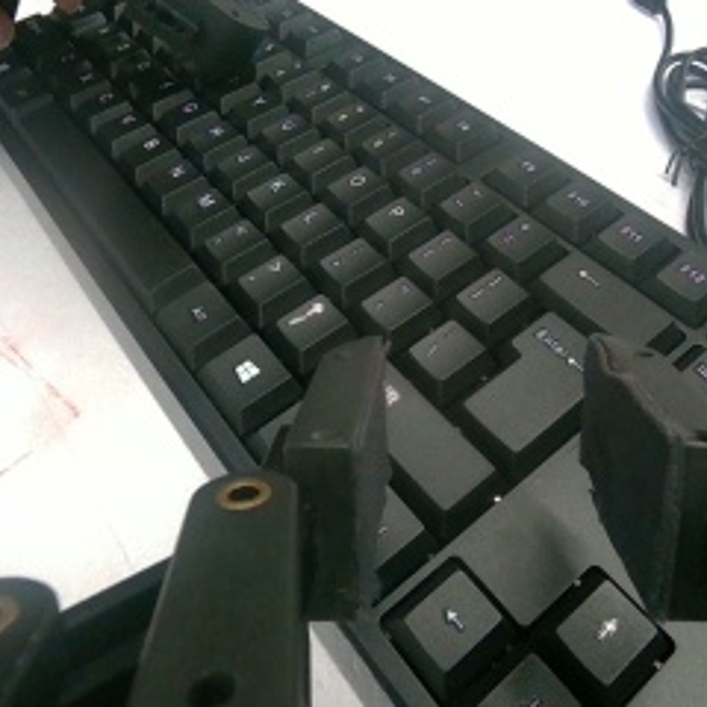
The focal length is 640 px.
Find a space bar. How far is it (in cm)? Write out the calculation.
Location: (142, 248)
Edge pixels: (82, 219), (127, 185)
Apparent size = sqrt((127 - 82)^2 + (219 - 185)^2) = 56 px
True size: about 1.6 cm
Depth = focal length * true size / apparent size = 640 * 1.6 / 56 = 18.3 cm
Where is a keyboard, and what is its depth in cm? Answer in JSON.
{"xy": [299, 204], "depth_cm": 18.4}
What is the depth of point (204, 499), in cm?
6.9
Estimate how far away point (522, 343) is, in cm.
14.8
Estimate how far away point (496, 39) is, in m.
0.275
